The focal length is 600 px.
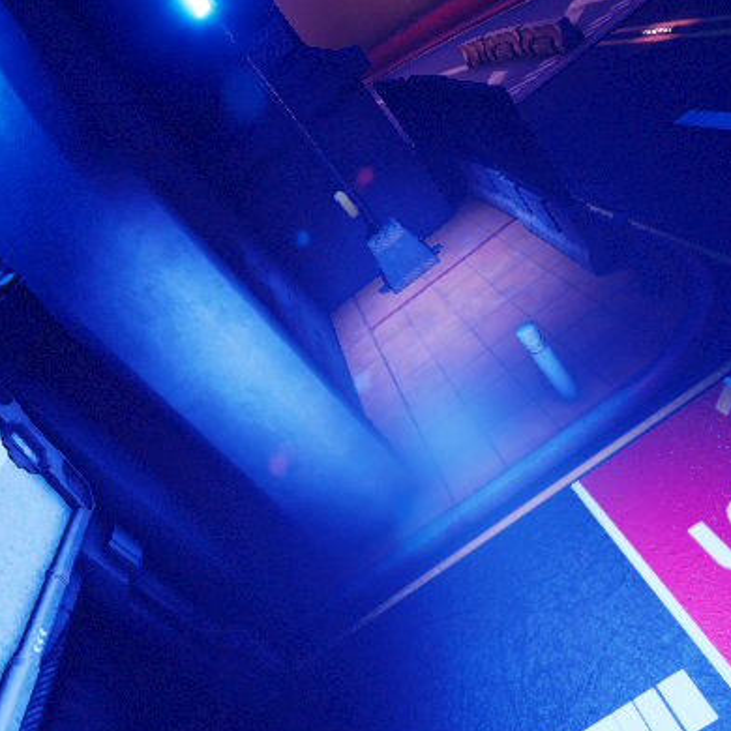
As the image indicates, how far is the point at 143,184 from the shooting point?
18.1 ft

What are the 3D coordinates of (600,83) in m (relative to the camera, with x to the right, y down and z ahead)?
(5.22, -6.33, 13.09)

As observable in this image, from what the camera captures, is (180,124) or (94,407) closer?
(94,407)

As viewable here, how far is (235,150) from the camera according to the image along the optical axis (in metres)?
10.7

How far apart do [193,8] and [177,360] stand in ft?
19.6

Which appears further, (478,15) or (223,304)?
(478,15)

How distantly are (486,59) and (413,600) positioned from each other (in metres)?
19.7

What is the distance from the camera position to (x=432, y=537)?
6.77 meters

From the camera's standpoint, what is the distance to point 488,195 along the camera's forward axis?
1133 cm

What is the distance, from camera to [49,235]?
527cm

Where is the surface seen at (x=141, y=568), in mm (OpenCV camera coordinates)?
(-2208, 1955, 5998)

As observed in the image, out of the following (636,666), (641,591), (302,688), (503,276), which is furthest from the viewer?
(503,276)

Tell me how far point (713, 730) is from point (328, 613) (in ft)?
12.4

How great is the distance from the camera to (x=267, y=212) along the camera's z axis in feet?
38.2

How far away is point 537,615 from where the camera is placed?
5.66m

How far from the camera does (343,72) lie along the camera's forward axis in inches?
412

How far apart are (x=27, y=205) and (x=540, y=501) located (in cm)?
578

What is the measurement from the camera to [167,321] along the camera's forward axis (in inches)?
223

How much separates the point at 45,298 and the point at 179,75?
6.97 m

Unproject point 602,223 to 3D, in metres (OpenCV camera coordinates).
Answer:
(3.46, -2.12, 8.86)

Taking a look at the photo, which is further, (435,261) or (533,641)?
(435,261)

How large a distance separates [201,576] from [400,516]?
230 cm

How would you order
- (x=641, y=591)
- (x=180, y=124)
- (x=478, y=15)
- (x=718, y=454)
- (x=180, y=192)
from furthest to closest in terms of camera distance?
(x=478, y=15)
(x=180, y=124)
(x=180, y=192)
(x=718, y=454)
(x=641, y=591)
